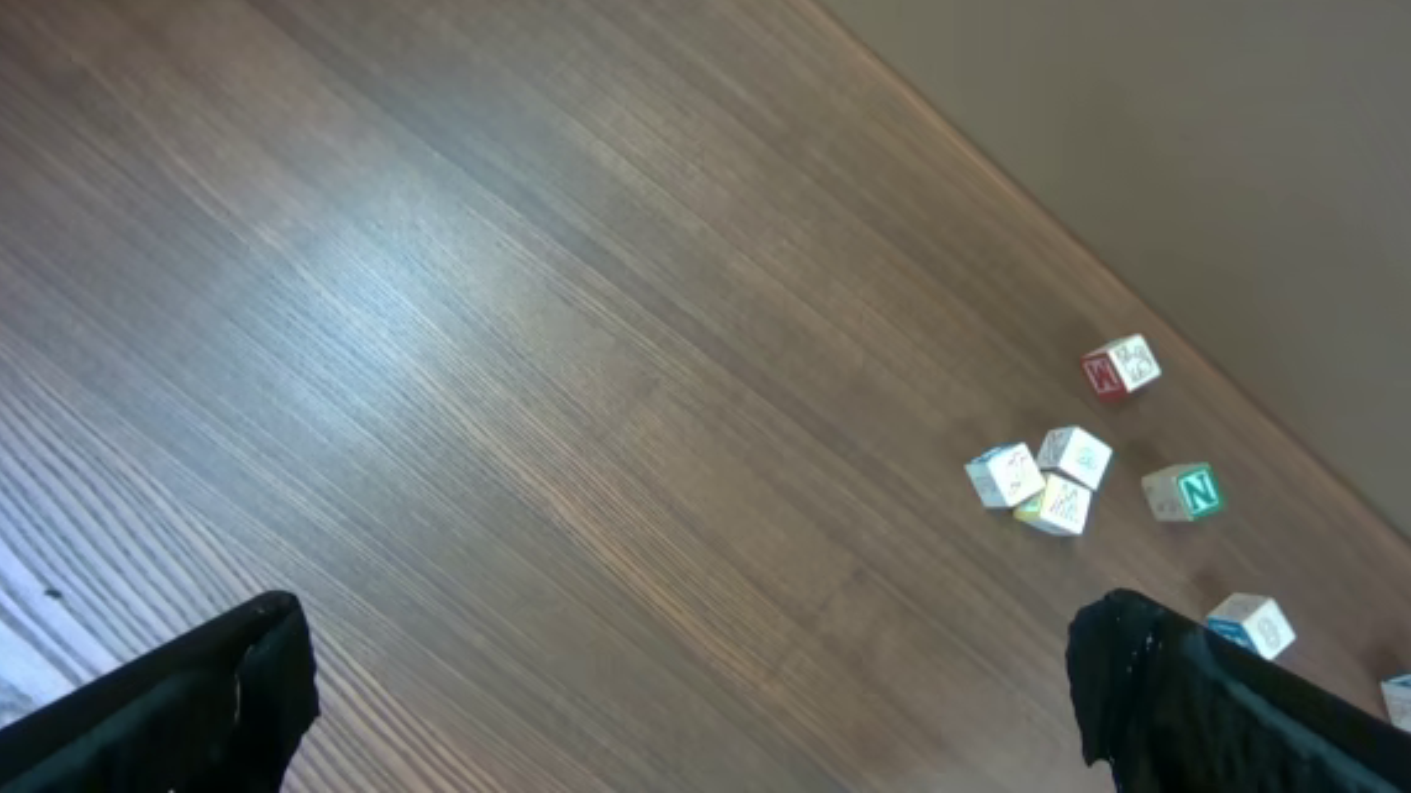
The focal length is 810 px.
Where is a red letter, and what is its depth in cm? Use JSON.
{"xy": [1123, 366], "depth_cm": 52.6}
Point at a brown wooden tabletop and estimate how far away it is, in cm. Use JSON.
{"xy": [485, 374], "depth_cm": 46.8}
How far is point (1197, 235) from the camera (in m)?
0.518
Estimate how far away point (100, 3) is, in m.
0.471
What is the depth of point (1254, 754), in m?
0.068
